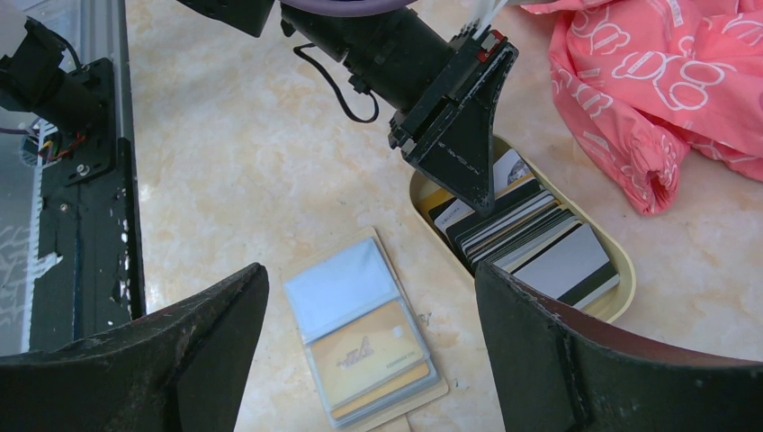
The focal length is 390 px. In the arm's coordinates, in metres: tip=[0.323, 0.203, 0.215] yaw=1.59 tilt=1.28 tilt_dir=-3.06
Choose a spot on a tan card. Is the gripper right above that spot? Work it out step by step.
Tan card: at (372, 348)
Going straight down, the gripper lands at: (417, 332)
Gap right in the image: about -0.037 m
Gap up in the image: about -0.012 m
Image right, in the arm's axes = (cos(yaw), sin(yaw)) = (cos(1.59), sin(1.59)) = (-0.019, 1.000)
Image up, in the arm's axes = (-sin(yaw), cos(yaw)) = (-1.000, -0.019)
Move = gap right * image right + gap up * image up = -0.037 * (-0.019, 1.000) + (-0.012) * (-1.000, -0.019) = (0.013, -0.037) m
Target = tip + move = (0.323, 0.203) + (0.013, -0.037) = (0.336, 0.166) m
Distance to move = sqrt(0.013^2 + (-0.037)^2) = 0.039 m
Lined up (within 0.02 m)? 0.039 >= 0.02, so no
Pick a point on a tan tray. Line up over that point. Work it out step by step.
Tan tray: at (610, 305)
Going straight down, the gripper lands at: (417, 332)
Gap right in the image: about 0.148 m
Gap up in the image: about 0.015 m
Image right, in the arm's axes = (cos(yaw), sin(yaw)) = (cos(1.59), sin(1.59)) = (-0.019, 1.000)
Image up, in the arm's axes = (-sin(yaw), cos(yaw)) = (-1.000, -0.019)
Move = gap right * image right + gap up * image up = 0.148 * (-0.019, 1.000) + 0.015 * (-1.000, -0.019) = (-0.018, 0.148) m
Target = tip + move = (0.323, 0.203) + (-0.018, 0.148) = (0.305, 0.351) m
Distance to move = sqrt((-0.018)^2 + 0.148^2) = 0.149 m
Already lined up (within 0.02 m)? 0.149 >= 0.02, so no
